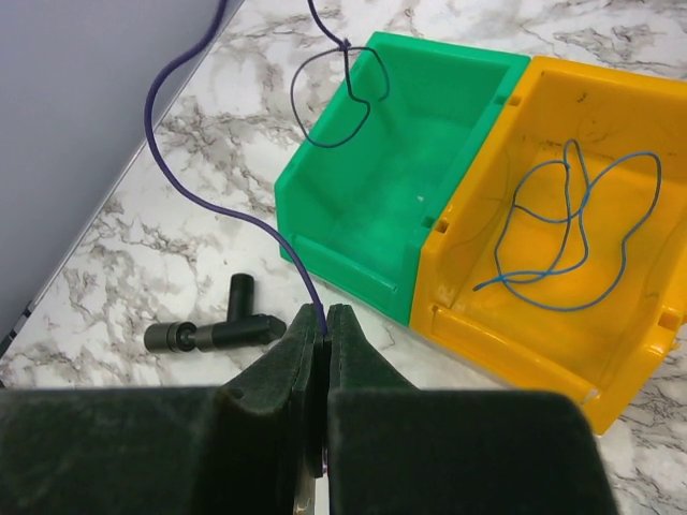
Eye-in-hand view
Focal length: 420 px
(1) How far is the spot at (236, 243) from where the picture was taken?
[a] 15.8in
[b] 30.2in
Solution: a
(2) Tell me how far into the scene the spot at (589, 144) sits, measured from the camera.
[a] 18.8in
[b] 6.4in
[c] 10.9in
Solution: c
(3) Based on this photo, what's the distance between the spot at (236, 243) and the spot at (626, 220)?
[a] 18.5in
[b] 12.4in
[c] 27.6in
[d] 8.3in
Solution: b
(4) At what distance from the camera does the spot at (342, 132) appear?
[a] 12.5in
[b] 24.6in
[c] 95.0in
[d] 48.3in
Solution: a
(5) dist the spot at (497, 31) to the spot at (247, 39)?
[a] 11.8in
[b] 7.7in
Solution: a
